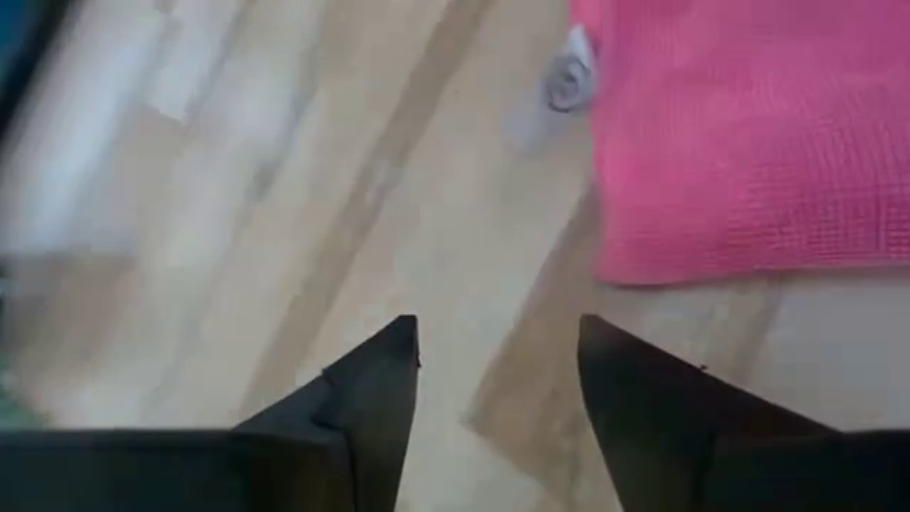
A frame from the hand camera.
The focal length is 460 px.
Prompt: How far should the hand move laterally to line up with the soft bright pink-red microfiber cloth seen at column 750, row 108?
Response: right 0.079 m

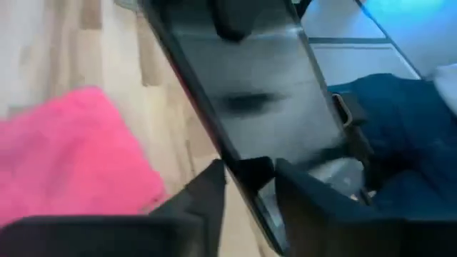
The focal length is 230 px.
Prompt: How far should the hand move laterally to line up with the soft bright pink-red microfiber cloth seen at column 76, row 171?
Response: left 0.155 m

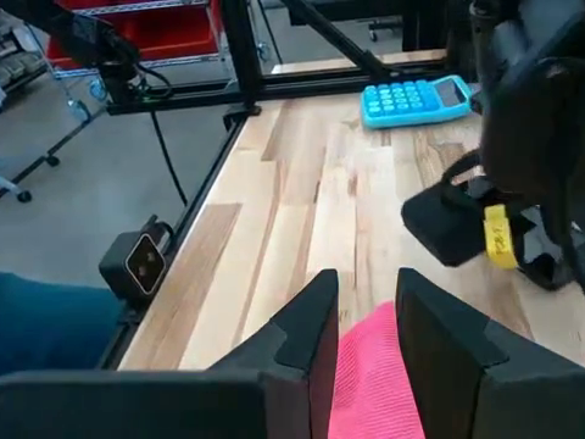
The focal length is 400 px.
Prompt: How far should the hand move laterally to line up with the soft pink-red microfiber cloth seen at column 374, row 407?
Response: right 0.013 m

